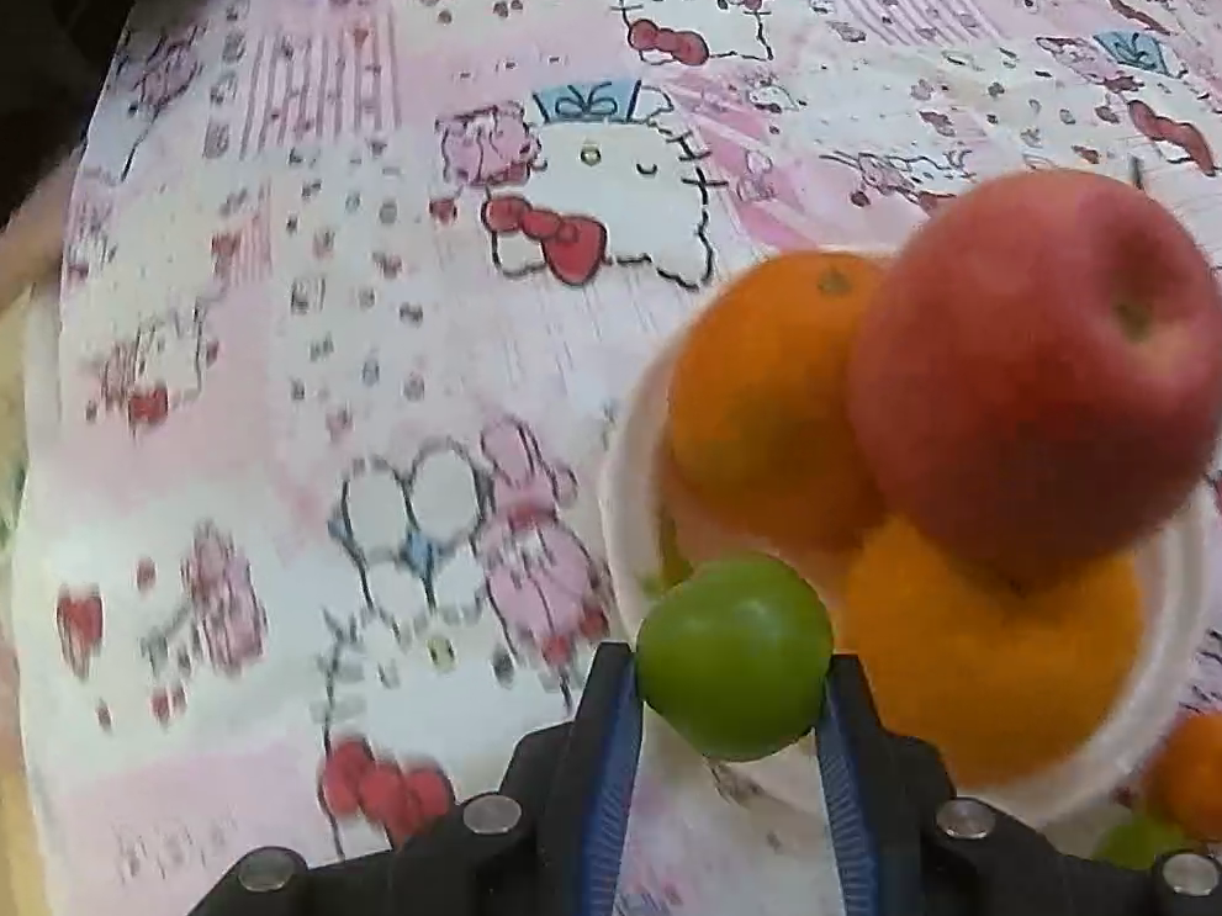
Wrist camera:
1. Perspective aside, which is larger in reality, the green fruit at pixel column 736, row 645 or the red apple?
the red apple
2. The red apple doesn't move. Which way, right or left, does the green fruit at pixel column 736, row 645 need to travel in the image to reach it?
right
3. Taking the pink cartoon-print cloth at pixel column 497, row 94 as the fixed target, in which direction, right or left, must the green fruit at pixel column 736, row 645 travel within the frame?
left
4. Does the green fruit at pixel column 736, row 645 have to move farther from or closer to the camera to get to the pink cartoon-print cloth at pixel column 497, row 94?
farther
5. The red apple stays put; to reach it, must the pink cartoon-print cloth at pixel column 497, row 94 move farther from the camera or closer to it?
closer
